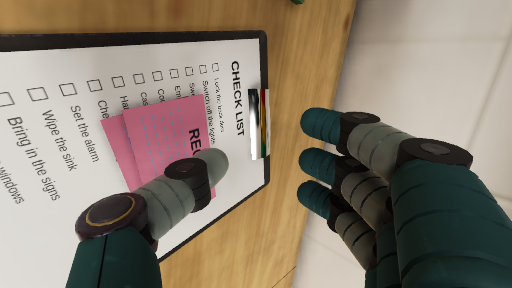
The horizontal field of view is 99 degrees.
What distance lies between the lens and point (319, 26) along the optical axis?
36.1 centimetres

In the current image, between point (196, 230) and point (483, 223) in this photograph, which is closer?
point (483, 223)

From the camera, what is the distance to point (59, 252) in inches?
6.68

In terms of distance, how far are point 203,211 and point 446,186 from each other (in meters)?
0.243

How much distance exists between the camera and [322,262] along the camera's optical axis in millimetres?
524

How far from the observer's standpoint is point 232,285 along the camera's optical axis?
372mm

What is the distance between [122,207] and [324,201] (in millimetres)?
151

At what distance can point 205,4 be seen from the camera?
208 mm

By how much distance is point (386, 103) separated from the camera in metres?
0.414

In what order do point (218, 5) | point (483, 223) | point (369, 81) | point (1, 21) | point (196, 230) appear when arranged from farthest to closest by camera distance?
point (369, 81)
point (196, 230)
point (218, 5)
point (1, 21)
point (483, 223)

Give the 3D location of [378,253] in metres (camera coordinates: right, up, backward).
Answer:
(0.061, -0.055, -0.110)

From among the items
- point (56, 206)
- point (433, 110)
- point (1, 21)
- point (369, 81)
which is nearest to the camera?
point (1, 21)

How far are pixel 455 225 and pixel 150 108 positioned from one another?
0.199 metres

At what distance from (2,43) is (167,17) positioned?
4.14 inches

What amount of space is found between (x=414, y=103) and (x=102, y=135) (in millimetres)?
455

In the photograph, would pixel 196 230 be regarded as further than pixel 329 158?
Yes

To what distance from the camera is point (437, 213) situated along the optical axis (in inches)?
2.68

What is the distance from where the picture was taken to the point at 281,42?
11.90 inches

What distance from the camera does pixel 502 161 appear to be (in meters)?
0.322

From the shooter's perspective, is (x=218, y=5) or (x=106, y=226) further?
(x=218, y=5)

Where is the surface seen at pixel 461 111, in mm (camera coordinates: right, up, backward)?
(323, 51, -347)

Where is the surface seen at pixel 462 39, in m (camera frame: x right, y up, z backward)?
(0.318, 0.161, -0.341)

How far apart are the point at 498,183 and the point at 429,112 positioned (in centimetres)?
13.7
